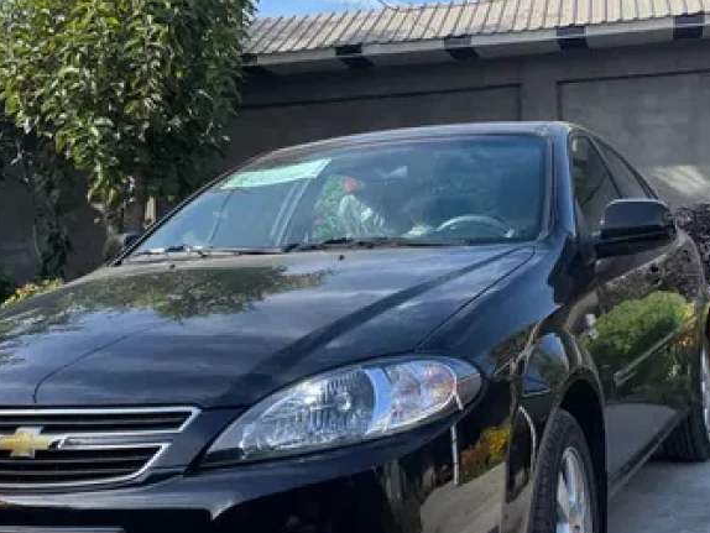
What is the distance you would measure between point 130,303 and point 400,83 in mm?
8157

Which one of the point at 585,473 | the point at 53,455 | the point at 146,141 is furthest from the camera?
the point at 146,141

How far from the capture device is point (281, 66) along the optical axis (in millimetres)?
10754

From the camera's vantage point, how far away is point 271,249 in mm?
3666

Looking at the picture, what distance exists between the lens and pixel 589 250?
11.2ft

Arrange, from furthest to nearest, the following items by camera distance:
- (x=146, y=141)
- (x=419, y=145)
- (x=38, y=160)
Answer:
(x=38, y=160), (x=146, y=141), (x=419, y=145)

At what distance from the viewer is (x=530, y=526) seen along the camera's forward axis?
2528 millimetres

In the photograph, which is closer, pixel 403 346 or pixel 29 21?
pixel 403 346

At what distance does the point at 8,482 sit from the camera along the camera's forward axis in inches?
93.9

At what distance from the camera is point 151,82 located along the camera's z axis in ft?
27.5

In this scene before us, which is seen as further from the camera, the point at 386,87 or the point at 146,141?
the point at 386,87

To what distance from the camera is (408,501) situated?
2.23 m

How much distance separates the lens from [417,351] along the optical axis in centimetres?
240

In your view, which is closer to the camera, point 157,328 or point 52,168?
point 157,328

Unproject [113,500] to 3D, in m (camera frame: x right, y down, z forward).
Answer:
(-0.50, 0.49, 2.24)

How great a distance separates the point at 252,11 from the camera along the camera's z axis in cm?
956

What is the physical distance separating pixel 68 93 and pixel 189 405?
6718mm

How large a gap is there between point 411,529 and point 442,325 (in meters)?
0.50

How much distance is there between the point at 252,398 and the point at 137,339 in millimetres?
471

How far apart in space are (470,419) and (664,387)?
2.09 meters

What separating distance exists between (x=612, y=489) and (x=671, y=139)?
7.33 m

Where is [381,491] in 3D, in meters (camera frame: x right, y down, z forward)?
(0.06, 0.47, 2.21)

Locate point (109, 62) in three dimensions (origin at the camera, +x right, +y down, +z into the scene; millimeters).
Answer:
(-1988, -1656, 8532)
